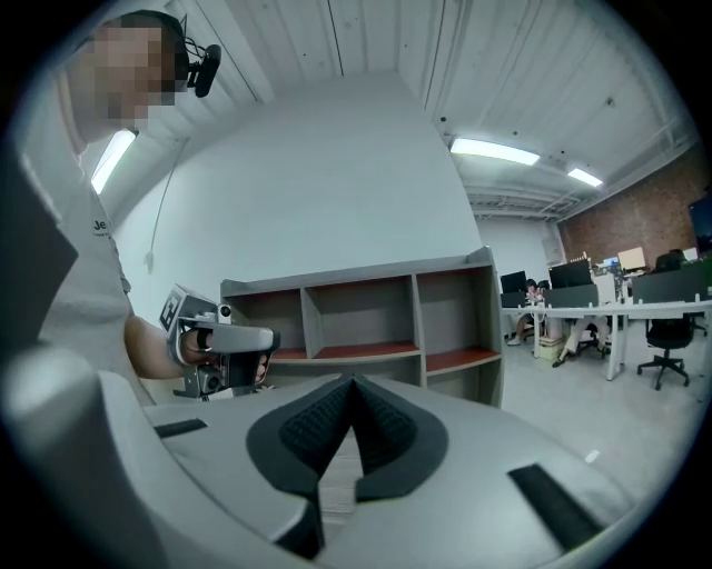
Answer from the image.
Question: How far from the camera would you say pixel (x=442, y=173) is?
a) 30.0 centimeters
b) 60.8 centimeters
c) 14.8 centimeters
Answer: b) 60.8 centimeters

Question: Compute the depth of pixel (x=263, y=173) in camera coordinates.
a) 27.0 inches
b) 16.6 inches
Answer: a) 27.0 inches

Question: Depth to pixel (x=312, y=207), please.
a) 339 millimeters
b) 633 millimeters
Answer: b) 633 millimeters

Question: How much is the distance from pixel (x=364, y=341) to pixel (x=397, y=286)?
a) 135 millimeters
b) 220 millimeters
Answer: b) 220 millimeters

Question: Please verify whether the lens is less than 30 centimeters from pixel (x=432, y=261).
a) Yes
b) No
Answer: b) No

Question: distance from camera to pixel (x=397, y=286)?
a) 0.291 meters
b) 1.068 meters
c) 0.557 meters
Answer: c) 0.557 meters

